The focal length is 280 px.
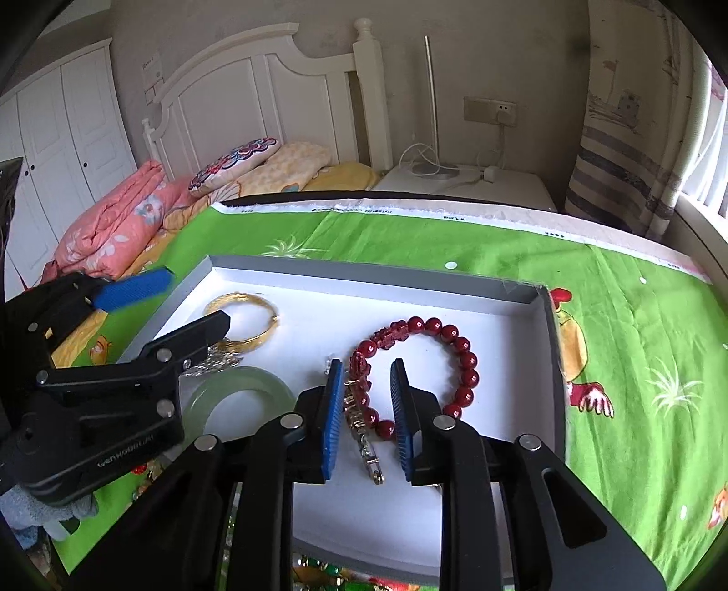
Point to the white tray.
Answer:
(523, 291)

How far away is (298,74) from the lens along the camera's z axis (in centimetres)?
75.8

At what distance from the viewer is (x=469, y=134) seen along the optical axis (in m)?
0.769

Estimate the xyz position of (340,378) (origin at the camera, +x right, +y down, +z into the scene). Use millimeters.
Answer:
(-11, 31, 108)

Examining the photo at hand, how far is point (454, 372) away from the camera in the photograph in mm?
158

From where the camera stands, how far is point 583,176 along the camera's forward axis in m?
0.481

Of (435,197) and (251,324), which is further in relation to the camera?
(435,197)

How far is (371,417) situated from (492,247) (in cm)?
19.3

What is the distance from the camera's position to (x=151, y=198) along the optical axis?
32.32 inches

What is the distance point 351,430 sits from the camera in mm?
137

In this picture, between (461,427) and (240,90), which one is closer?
(461,427)

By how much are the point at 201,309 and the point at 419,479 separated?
0.237 metres

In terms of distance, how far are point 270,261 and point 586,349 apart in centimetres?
25.5

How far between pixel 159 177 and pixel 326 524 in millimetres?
1305

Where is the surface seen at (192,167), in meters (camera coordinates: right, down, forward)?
(-0.975, -0.748, 1.222)

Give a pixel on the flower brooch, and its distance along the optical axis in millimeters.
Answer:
(364, 437), 131 millimeters

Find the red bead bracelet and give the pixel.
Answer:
(455, 364)

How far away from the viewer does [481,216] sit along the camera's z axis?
0.290m

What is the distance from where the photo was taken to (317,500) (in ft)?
0.371

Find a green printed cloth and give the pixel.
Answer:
(637, 364)

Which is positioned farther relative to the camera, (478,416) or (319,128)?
(319,128)
